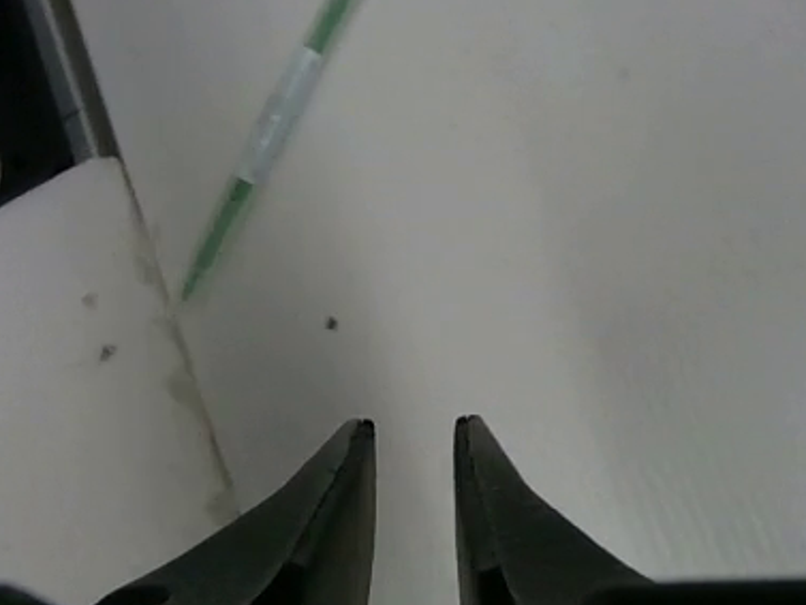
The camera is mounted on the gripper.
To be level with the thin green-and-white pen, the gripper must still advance 6.2 inches.
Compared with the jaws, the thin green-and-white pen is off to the left.
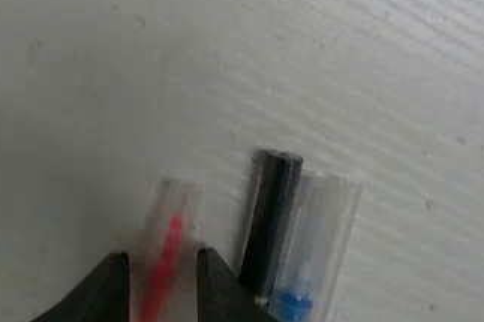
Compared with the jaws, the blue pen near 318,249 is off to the right.
